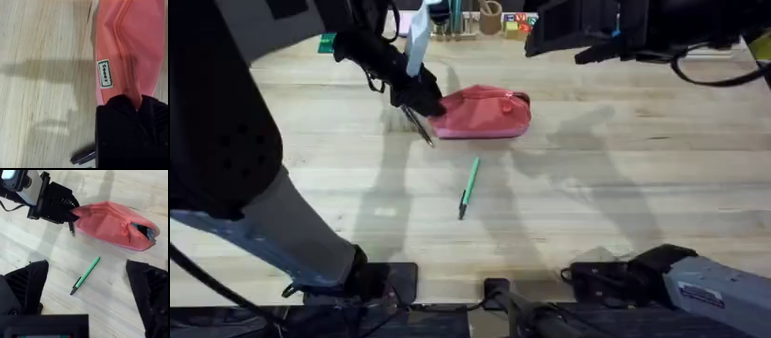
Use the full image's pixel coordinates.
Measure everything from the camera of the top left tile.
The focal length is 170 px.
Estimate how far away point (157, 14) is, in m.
0.22
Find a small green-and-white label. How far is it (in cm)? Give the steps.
Position in the image: (104, 73)
Opposite edges: (102, 59), (106, 88)
Size in the image = sqrt((106 - 102)^2 + (88 - 59)^2) = 29 px
Actual size: about 3.4 cm
Distance from the camera = focal length * actual size / size in the image = 170 * 3.4 / 29 = 19.9 cm
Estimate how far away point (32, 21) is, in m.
0.25
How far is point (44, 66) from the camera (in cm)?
24.8
